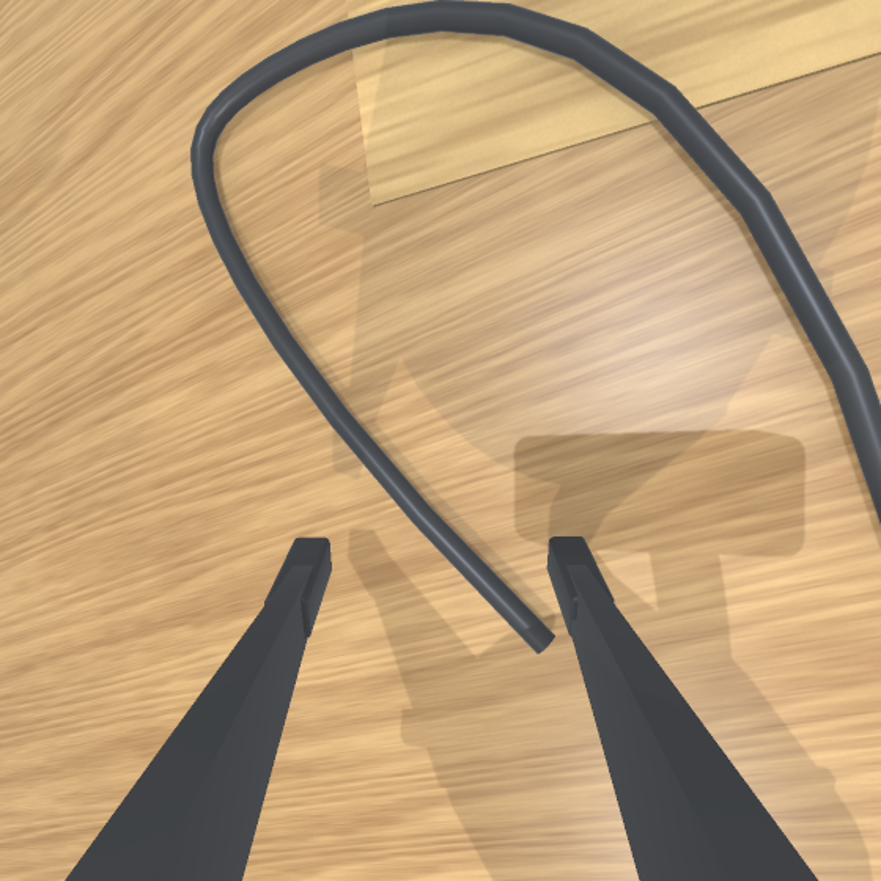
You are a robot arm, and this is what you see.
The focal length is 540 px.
Query: What translation, sideways and vertical only, points the jaws at pixel (450,519)? I need it in centimetres.
Result: 0.3 cm to the right and 0.0 cm up.
Query: How should the jaws travel relative to themselves to get to pixel (762,266)?
1. 7.2 cm to the left, 6.7 cm up and 1.1 cm forward 2. 7.2 cm to the right, 6.7 cm down and 1.1 cm forward 3. 7.2 cm to the right, 6.7 cm up and 1.1 cm forward 4. 7.2 cm to the left, 6.7 cm down and 1.1 cm forward
Result: 3.
Query: Under 5 cm from my fingertips to pixel (458,16)?
1. Yes 2. No
Result: 2.
Query: Pixel (450,519): how far in front of the fingers, along the direction the hand points?
1. 1.7 cm 2. 3.1 cm
Result: 1.
